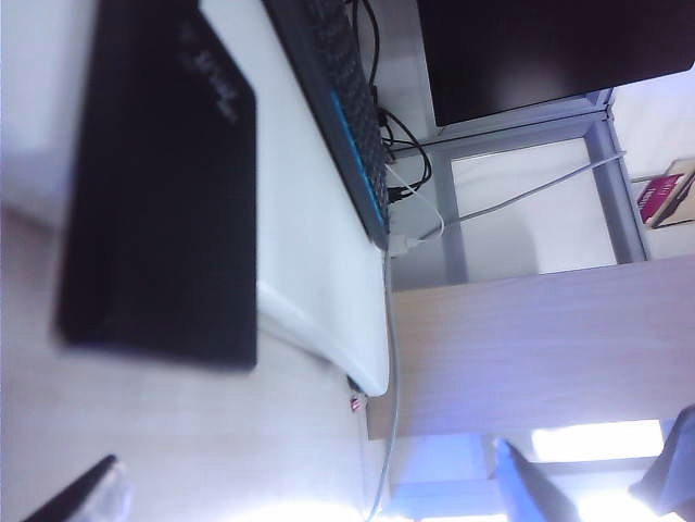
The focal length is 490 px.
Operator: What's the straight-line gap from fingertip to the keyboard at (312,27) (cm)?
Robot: 26.5
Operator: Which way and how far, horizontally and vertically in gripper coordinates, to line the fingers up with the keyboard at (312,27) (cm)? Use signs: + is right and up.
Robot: -2.0, 5.9
